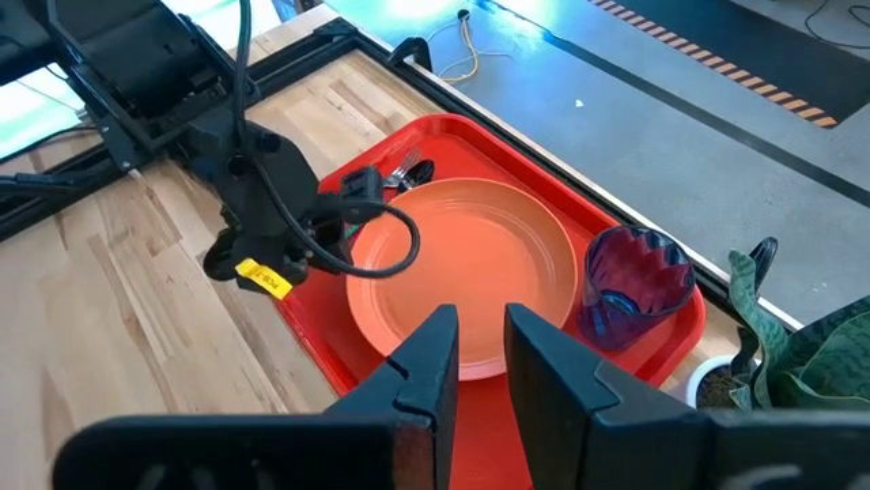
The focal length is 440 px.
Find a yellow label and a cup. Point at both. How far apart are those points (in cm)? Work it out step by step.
Yellow label: pixel (263, 278), depth ~ 33.9 cm
Cup: pixel (635, 283), depth ~ 42.9 cm
Difference in the image plane ~ 32.7 cm
Depth difference = 42.9 - 33.9 = 9.0 cm
Total distance = sqrt(difference in the image plane**2 + depth difference**2) = sqrt(32.7**2 + 9.0**2) = 33.9 cm
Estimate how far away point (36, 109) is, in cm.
77.5
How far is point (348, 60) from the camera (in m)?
0.77
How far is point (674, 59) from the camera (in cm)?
203.1
